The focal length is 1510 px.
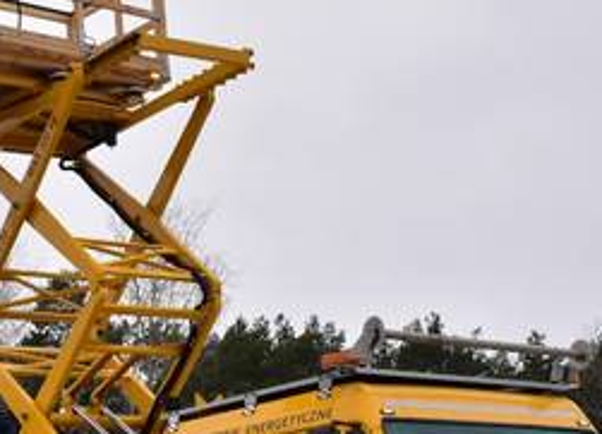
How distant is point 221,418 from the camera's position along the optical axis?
10868mm

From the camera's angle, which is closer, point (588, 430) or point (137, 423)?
point (588, 430)

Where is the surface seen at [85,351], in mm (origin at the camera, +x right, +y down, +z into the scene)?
(-1936, 1203, 13424)

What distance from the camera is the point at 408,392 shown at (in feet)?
33.0

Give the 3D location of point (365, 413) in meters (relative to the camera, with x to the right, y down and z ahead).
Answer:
(0.42, 1.26, 9.71)

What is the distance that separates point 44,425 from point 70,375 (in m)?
0.72

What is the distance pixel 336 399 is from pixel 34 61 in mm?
5833

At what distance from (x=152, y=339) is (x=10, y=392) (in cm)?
2405

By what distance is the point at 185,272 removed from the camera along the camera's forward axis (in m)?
14.2

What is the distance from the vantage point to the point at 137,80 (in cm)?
1466

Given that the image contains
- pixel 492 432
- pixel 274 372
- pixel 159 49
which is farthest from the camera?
pixel 274 372

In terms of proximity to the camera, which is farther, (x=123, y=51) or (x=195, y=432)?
(x=123, y=51)

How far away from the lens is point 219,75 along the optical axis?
13717mm

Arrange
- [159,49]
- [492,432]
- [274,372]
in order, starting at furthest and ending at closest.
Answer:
[274,372]
[159,49]
[492,432]

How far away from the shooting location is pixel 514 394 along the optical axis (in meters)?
10.7

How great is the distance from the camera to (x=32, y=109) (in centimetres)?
1457

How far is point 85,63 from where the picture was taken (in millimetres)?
13931

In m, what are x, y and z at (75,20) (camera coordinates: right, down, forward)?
(-2.19, -1.91, 14.70)

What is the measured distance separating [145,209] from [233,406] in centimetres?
415

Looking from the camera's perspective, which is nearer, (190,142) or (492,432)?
(492,432)

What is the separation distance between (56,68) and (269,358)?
45.9 metres

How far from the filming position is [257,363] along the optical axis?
58.6m

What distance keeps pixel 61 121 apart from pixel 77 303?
189 cm
